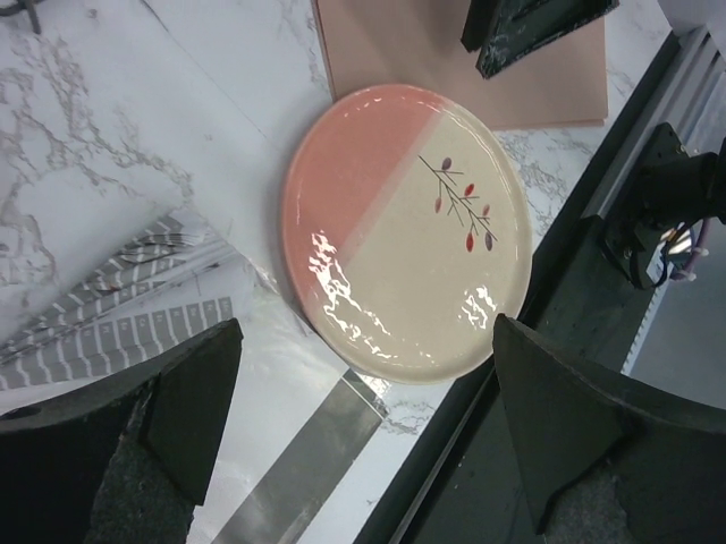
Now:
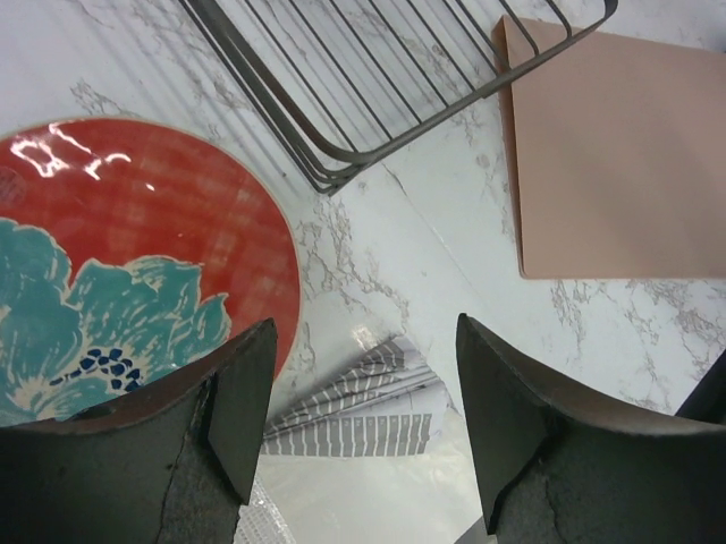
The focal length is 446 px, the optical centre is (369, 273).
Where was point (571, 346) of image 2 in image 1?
[408, 212]
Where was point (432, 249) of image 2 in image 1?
[217, 104]
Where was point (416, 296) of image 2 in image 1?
[201, 166]
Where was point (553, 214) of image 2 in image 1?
[373, 56]
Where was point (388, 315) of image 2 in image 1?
[163, 195]
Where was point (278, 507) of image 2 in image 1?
hidden
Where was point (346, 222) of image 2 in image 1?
[75, 69]
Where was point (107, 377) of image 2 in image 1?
out of view
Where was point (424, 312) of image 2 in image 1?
[216, 186]
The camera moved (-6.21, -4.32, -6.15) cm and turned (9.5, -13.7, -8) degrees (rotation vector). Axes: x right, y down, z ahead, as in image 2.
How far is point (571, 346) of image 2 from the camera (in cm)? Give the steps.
Same point in image 1: (408, 212)
Lens distortion: small
Corrected for the turn = (408, 212) rotated by (-9.5, 13.7, 8) degrees = (522, 299)
Shift in x = 522 − 571 = -49 px
Pixels from centre = 522 − 369 = 153 px
Depth = (focal length × move right − pixels from centre × move ahead) / shift = (446 × (-6.21) − 153 × (-6.15)) / (-49) = (-2769.66 − (-940.95)) / (-49) = -1828.71 / (-49) = 37.3 cm
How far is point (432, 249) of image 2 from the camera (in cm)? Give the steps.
Same point in image 1: (217, 104)
Lens distortion: small
Corrected for the turn = (217, 104) rotated by (-9.5, 13.7, 8) degrees = (351, 179)
Shift in x = 351 − 432 = -81 px
Pixels from centre = 351 − 369 = -18 px
Depth = (focal length × move right − pixels from centre × move ahead) / shift = (446 × (-6.21) − (-18) × (-6.15)) / (-81) = (-2769.66 − 110.7) / (-81) = -2880.36 / (-81) = 35.6 cm
